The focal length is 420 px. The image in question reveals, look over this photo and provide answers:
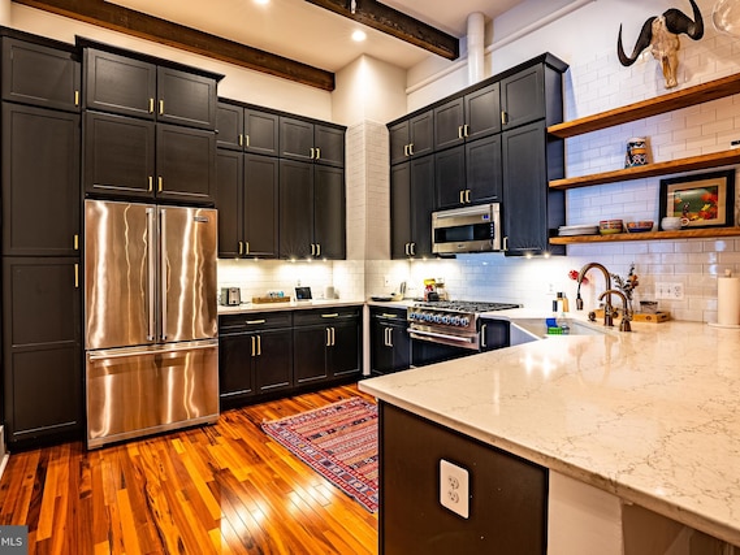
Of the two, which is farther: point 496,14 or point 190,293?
point 496,14

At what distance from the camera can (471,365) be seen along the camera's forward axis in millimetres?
1505

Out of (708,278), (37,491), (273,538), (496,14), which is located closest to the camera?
(273,538)

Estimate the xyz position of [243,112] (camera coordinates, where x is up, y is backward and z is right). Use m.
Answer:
(1.66, -4.14, -1.27)

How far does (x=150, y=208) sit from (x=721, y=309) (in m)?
3.90

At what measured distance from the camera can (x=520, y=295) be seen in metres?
4.02

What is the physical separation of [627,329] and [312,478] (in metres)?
2.03

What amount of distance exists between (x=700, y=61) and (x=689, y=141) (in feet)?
1.68

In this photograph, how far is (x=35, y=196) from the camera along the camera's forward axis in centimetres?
290

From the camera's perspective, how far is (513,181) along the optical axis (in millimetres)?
3696

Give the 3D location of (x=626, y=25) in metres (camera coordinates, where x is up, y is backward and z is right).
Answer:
(1.92, -3.25, 1.94)

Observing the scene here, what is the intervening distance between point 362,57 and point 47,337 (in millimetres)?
4137

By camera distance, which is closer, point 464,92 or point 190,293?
point 190,293

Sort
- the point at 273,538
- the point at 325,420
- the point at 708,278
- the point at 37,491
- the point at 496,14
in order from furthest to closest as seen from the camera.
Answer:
the point at 496,14 → the point at 325,420 → the point at 708,278 → the point at 37,491 → the point at 273,538

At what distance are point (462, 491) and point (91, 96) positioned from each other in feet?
11.7

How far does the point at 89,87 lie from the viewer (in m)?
3.01

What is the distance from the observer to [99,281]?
2.95 m

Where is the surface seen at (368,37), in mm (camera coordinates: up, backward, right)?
(2542, -4401, -19)

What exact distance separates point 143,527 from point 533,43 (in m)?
4.71

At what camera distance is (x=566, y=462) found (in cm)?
77

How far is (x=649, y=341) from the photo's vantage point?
2.07m

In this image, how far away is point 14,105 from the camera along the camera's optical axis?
2.84m
